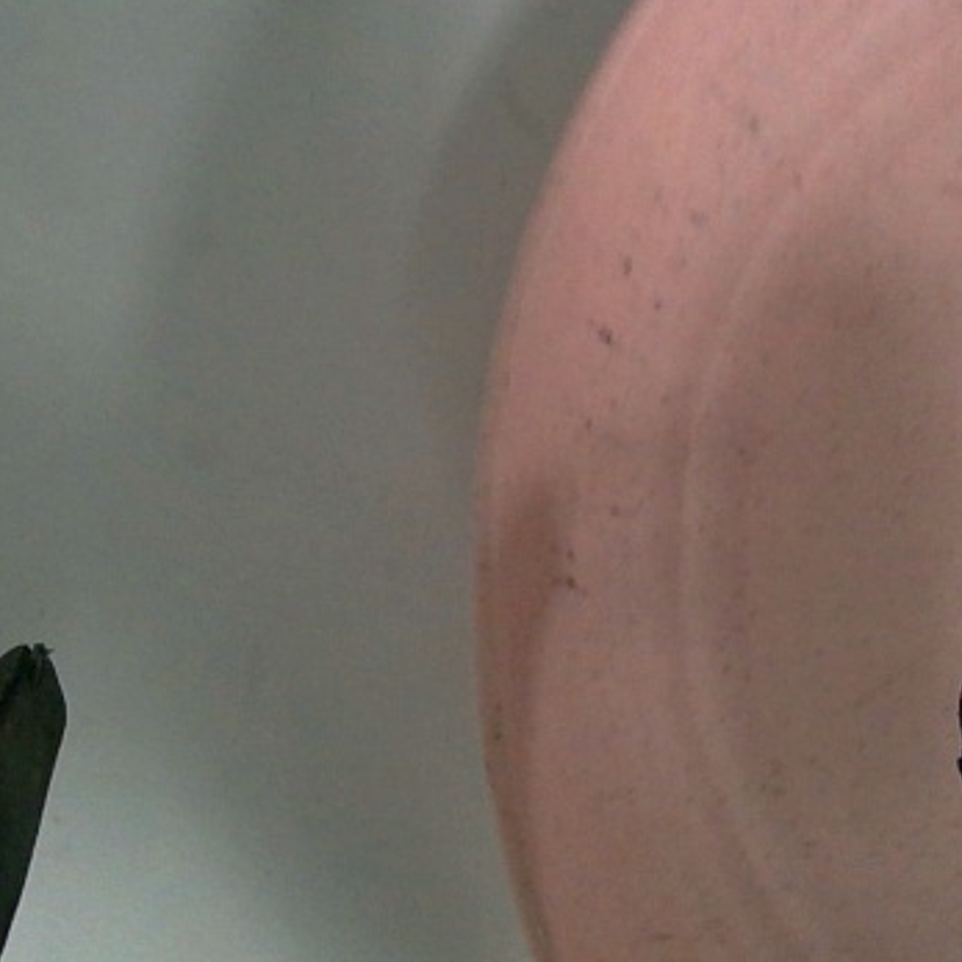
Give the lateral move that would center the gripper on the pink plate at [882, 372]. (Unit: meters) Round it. Estimate: 0.06 meters to the right.
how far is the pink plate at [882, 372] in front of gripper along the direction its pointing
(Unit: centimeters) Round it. Still 5 centimeters.
